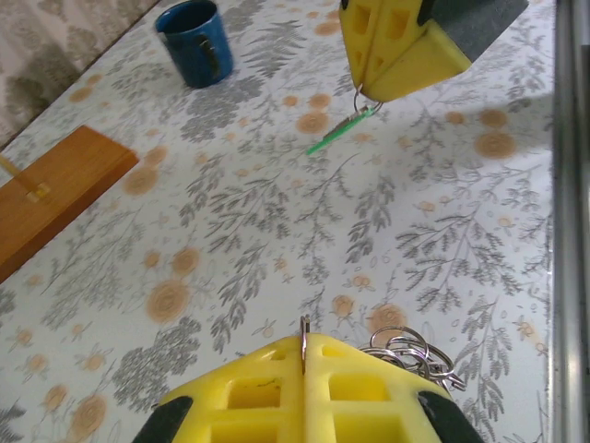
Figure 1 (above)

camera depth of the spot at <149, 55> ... 0.610 metres.
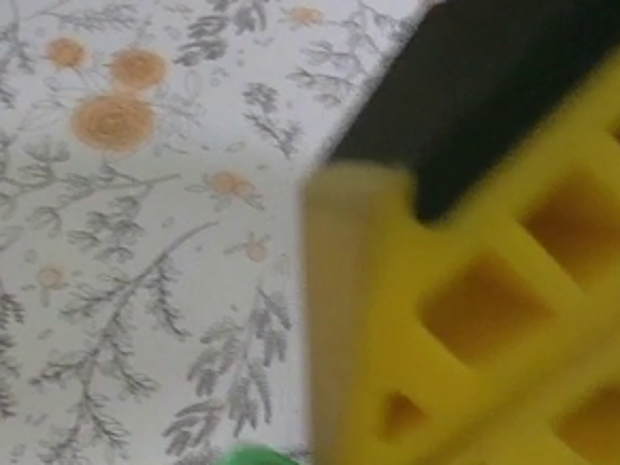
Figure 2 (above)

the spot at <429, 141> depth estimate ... 0.075 metres.
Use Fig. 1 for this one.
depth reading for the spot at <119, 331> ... 0.324 metres.
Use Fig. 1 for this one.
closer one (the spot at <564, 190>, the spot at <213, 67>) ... The spot at <564, 190>.
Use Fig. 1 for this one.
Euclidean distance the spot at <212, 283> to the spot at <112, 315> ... 0.100 metres.
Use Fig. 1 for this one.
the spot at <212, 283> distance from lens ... 0.335 metres.
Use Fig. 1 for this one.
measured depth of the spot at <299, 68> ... 0.508 metres.
